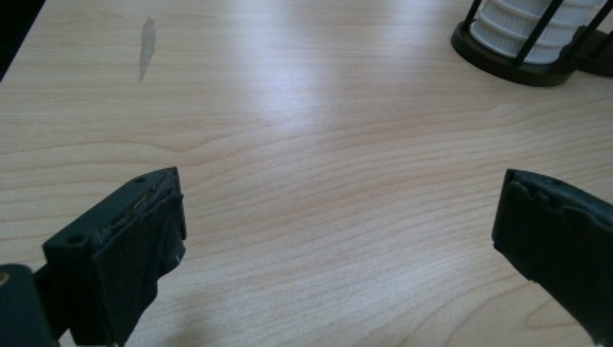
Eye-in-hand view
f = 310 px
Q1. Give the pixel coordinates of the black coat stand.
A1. Black coat stand not visible

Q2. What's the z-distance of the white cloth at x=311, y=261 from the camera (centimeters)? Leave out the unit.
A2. White cloth not visible

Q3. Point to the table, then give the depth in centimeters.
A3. x=304, y=93, 20.7 cm

